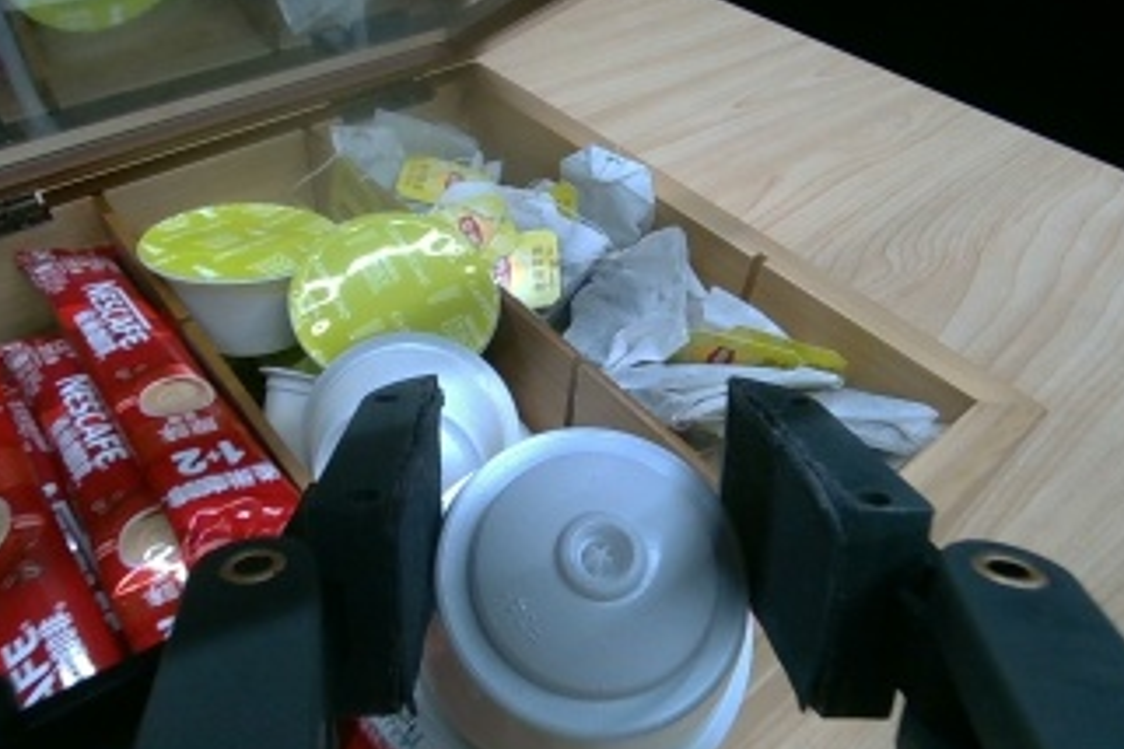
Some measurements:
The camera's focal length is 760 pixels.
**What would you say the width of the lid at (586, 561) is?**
3.3cm.

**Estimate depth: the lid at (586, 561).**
8.0cm.

